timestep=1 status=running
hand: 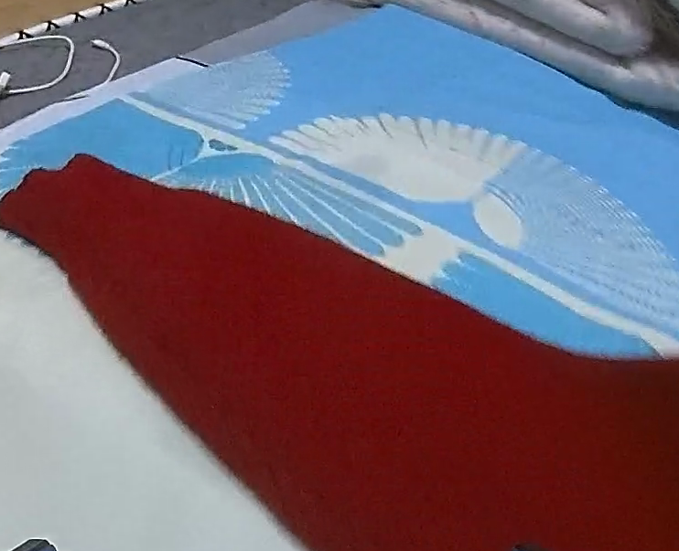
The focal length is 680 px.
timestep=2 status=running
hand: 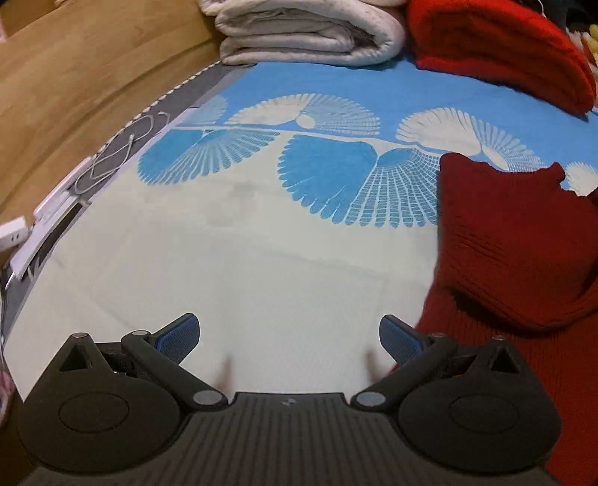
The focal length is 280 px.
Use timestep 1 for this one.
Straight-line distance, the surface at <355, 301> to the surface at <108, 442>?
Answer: 11.4 centimetres
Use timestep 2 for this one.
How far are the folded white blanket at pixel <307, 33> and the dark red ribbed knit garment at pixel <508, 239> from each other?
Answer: 69.6 centimetres
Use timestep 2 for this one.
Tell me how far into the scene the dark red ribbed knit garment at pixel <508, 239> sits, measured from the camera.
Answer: 20.0 centimetres
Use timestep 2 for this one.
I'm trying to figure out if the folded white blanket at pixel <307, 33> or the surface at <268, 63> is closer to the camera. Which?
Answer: the folded white blanket at pixel <307, 33>
